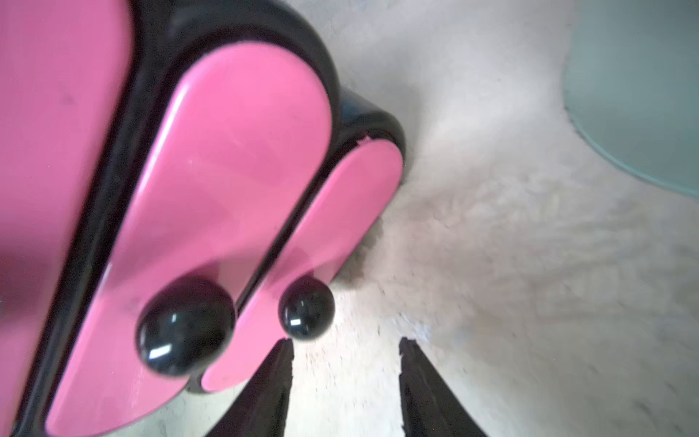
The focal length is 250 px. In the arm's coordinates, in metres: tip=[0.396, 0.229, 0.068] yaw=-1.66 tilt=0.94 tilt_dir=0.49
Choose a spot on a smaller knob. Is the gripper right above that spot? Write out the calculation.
Smaller knob: at (307, 304)
Spot straight below the gripper: (404, 338)
Gap right in the picture ≈ -0.027 m
Gap up in the picture ≈ 0.018 m
Picture right, in the arm's axes = (cos(yaw), sin(yaw)) = (cos(-1.66), sin(-1.66)) = (-0.089, -0.996)
Picture up, in the arm's axes = (-sin(yaw), cos(yaw)) = (0.996, -0.089)
Move = gap right × picture right + gap up × picture up = -0.027 × (-0.089, -0.996) + 0.018 × (0.996, -0.089) = (0.020, 0.025) m
New position = tip + move = (0.396, 0.229) + (0.020, 0.025) = (0.416, 0.254) m
Distance to move = √(0.020² + 0.025²) = 0.032 m
Lined up (within 0.02 m)? 0.032 ≥ 0.02, so no
